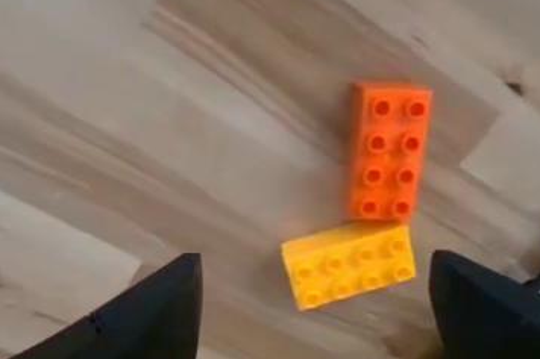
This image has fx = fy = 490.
[request] With image rows numbered from the top starting at zero, is the row number of the yellow block at column 349, row 262 larger than that of the red-orange block at column 390, row 147?
[reply] yes
[request] If someone blew on the red-orange block at column 390, row 147 from the side facing the middle of the photo, which way would it drift in the image, left or right?
[reply] right
